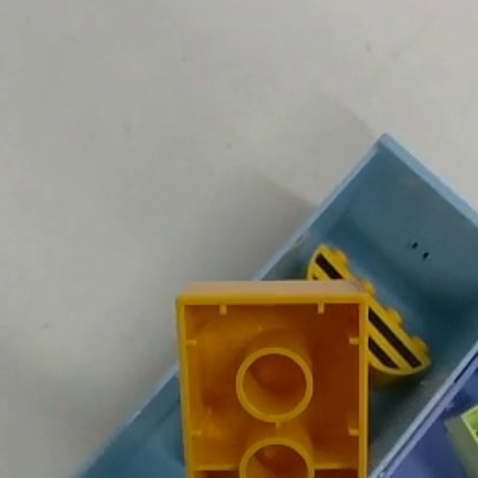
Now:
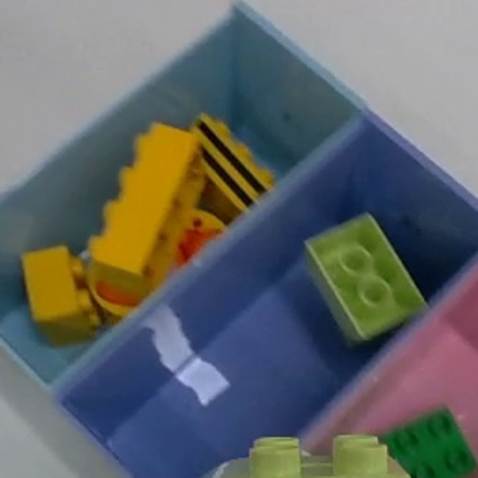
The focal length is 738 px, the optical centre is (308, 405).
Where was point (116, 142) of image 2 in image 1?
hidden
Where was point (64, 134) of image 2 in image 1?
[135, 248]
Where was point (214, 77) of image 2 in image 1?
[339, 207]
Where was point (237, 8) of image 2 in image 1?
[382, 143]
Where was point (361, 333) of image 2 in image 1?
out of view
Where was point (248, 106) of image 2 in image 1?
[361, 224]
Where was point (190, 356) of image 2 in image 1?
out of view
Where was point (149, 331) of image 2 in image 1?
out of view
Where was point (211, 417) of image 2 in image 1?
out of view
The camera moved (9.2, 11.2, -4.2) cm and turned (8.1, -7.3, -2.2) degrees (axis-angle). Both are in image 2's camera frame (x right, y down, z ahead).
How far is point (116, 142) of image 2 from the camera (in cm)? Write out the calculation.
Match in image 1: hidden, so can't triangulate
Depth ≈ 30.4 cm
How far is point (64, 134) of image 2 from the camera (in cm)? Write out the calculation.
Match in image 1: (135, 248)
Lens distortion: small
Corrected for the turn = (135, 248) rotated by (-8.1, 7.3, 2.2) degrees = (238, 352)
Shift in y = 352 - 134 = 218 px
Pixels from centre = 352 - 405 = -53 px
Depth = (focal length * move down - pixels from centre * move ahead) / shift = (738 * 11.2 - (-53) * (-4.2)) / 218 = (8265.6 - 222.6) / 218 = 8043 / 218 = 36.9 cm
